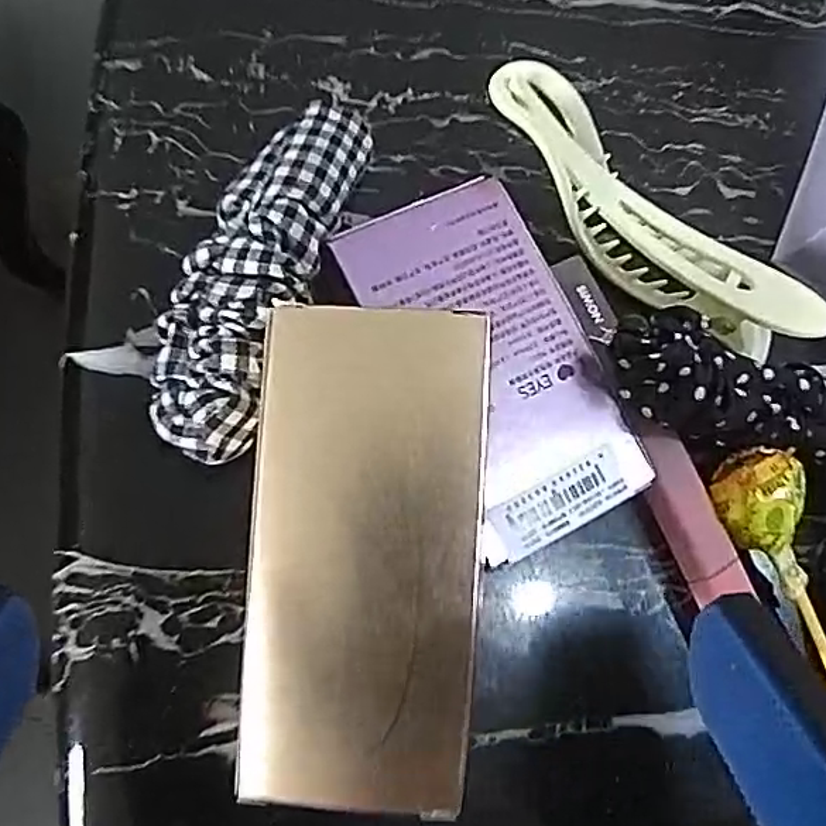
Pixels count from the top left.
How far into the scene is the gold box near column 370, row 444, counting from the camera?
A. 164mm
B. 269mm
A.
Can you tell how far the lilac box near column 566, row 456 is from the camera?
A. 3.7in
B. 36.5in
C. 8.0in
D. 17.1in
C.
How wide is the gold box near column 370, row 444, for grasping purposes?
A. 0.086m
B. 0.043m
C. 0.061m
B.
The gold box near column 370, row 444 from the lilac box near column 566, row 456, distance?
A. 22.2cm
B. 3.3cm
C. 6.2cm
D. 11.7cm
C.
